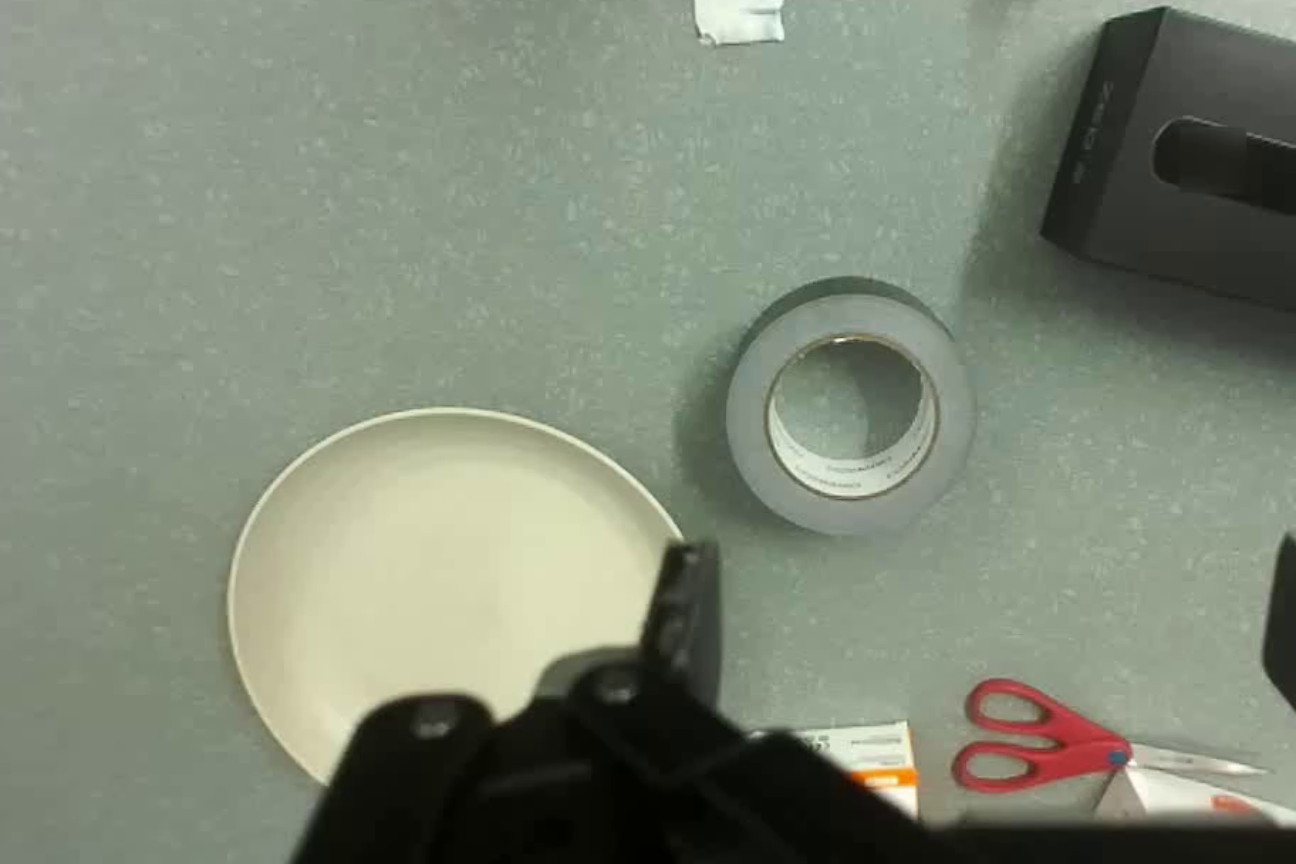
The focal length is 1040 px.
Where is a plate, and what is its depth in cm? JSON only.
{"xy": [444, 571], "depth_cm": 55.9}
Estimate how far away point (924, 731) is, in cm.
59.3
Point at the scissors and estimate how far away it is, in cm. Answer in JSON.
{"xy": [1055, 749], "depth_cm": 59.5}
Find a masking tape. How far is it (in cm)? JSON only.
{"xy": [850, 509], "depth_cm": 49.7}
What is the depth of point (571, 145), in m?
0.492
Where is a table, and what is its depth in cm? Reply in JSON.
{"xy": [130, 189], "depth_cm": 50.0}
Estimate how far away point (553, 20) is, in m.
0.474
